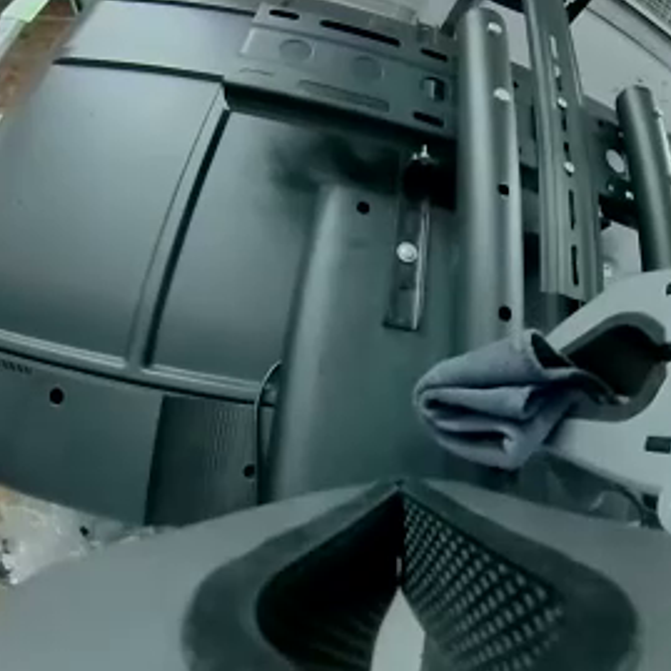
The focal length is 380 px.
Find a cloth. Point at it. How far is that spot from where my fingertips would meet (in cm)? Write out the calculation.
Where the fingertips would meet: at (416, 466), depth ≈ 11.0 cm
Cloth: at (497, 400), depth ≈ 15.0 cm
Ahead = object depth - fingertip depth = 15.0 - 11.0 = 4.0 cm
Right of the fingertips ≈ 3.7 cm
Down from the fingertips ≈ -0.9 cm
Total distance = √(ahead² + right² + down²) = √(4.0² + 3.7² + (-0.9)²) = 5.5 cm
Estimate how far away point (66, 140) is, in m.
0.31
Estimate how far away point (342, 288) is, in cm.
30.9
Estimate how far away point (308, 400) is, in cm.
27.6
